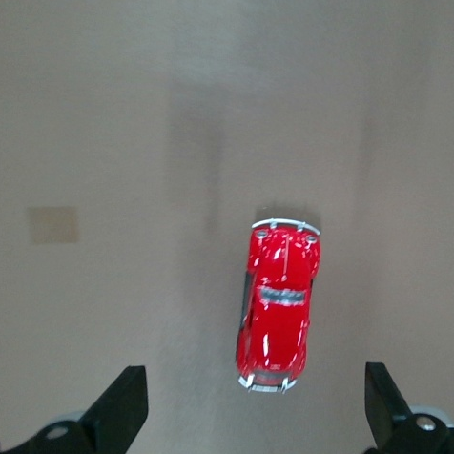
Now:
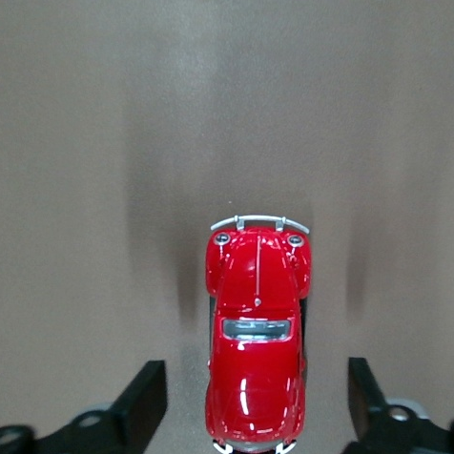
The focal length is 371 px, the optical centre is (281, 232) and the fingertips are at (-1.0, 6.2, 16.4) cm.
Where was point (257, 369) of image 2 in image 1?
[279, 324]
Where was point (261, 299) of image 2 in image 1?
[287, 277]
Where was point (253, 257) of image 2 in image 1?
[282, 248]
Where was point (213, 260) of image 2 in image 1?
[254, 248]
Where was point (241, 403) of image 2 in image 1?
[264, 347]
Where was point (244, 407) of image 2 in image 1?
[265, 350]
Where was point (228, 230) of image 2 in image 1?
[264, 228]
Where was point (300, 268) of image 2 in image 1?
[313, 258]
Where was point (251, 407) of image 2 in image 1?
[271, 350]
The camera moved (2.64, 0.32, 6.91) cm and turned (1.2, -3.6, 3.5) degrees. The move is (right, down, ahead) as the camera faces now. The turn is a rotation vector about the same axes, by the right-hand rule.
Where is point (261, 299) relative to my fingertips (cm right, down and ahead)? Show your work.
Match in image 1: (287, 277)
Lens distortion: small
With the camera's turn undone = (287, 277) rotated by (-1.2, 3.6, -3.5) degrees = (313, 284)
Parallax in x = 313 − 261 = 52 px
Pixels from centre = 313 − 281 = 32 px
Depth = (focal length × move right − pixels from centre × move ahead) ÷ parallax = (371 × 2.64 − 32 × 6.91) ÷ 52 = (979.44 − 221.12) ÷ 52 = 758.32 ÷ 52 = 14.6 cm
Right of the camera = (x − centre x) × depth ÷ focal length = (261 − 281) × 14.6 ÷ 371 = -0.8 cm
Down from the camera = (y − centre y) × depth ÷ focal length = (299 − 232) × 14.6 ÷ 371 = 2.6 cm
From the fingertips = (right, down, depth) − fingertips = (-0.8, 2.6, 14.6) − (-1.0, 6.2, 16.4) = (0.2, -3.6, -1.8) cm
If I closed now, would that point be between the fingertips? no
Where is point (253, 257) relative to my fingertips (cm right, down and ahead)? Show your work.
Match in image 1: (282, 248)
Lens distortion: small
With the camera's turn undone = (282, 248) rotated by (-1.2, 3.6, -3.5) degrees = (307, 255)
Parallax in x = 307 − 253 = 54 px
Pixels from centre = 307 − 281 = 26 px
Depth = (focal length × move right − pixels from centre × move ahead) ÷ parallax = (371 × 2.64 − 26 × 6.91) ÷ 54 = (979.44 − 179.66) ÷ 54 = 799.78 ÷ 54 = 14.8 cm
Right of the camera = (x − centre x) × depth ÷ focal length = (253 − 281) × 14.8 ÷ 371 = -1.1 cm
Down from the camera = (y − centre y) × depth ÷ focal length = (257 − 232) × 14.8 ÷ 371 = 1.0 cm
From the fingertips = (right, down, depth) − fingertips = (-1.1, 1.0, 14.8) − (-1.0, 6.2, 16.4) = (-0.1, -5.2, -1.6) cm
If I closed now, would that point be between the fingertips? no
